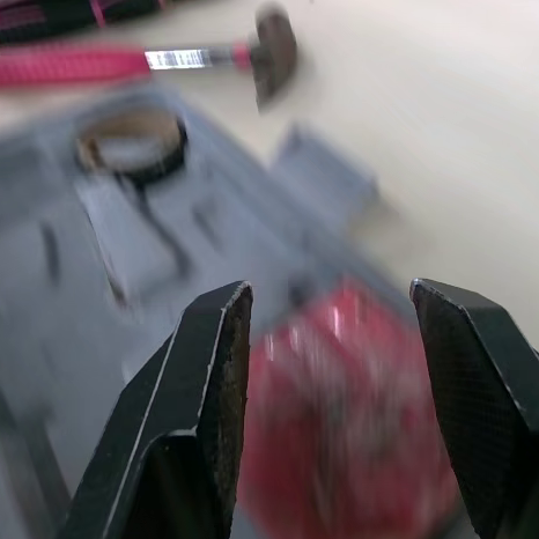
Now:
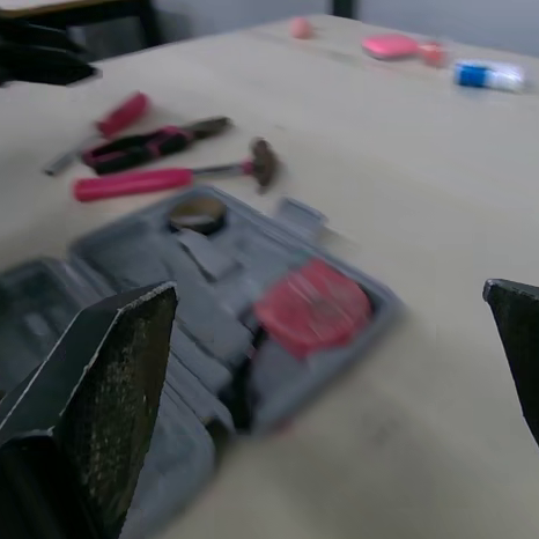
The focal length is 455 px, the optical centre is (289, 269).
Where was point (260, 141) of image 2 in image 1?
[274, 15]
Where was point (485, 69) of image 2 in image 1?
out of view
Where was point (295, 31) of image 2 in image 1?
out of view
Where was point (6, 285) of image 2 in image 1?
out of view
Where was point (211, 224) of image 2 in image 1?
[153, 167]
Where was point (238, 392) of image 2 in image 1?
out of view
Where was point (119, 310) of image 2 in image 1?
on the gripper
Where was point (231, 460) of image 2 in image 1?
out of view
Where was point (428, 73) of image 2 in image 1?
out of view
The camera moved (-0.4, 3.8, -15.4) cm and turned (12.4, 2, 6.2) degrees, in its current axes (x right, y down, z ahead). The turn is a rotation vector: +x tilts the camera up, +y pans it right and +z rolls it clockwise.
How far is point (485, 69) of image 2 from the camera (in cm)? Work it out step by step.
In image 1: out of view, so can't triangulate
Estimated depth ≈ 54.1 cm
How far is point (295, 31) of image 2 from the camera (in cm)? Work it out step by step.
In image 1: out of view, so can't triangulate
Estimated depth ≈ 78.3 cm
